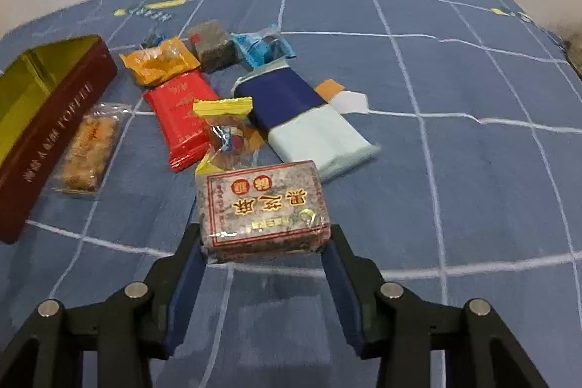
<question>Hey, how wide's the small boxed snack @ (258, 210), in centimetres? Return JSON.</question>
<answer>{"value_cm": 3.3}</answer>
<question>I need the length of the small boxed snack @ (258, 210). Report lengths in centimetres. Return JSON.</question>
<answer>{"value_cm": 4.7}</answer>
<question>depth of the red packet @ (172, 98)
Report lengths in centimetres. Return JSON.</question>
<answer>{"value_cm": 25.5}</answer>
